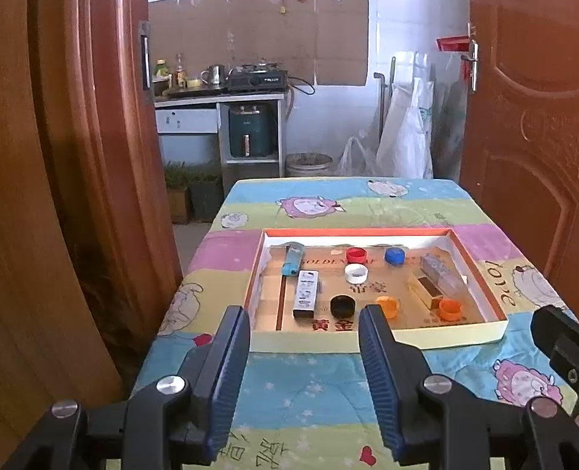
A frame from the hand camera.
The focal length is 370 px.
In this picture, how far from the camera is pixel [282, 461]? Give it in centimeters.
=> 25.9cm.
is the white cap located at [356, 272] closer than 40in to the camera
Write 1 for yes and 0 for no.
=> 1
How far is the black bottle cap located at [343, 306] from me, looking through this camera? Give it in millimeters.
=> 421mm.
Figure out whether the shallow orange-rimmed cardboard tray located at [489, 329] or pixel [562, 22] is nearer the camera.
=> The shallow orange-rimmed cardboard tray located at [489, 329].
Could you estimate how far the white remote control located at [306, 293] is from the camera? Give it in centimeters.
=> 44.1cm.
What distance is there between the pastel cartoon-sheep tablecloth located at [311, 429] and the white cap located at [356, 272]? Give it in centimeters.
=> 24.4cm.
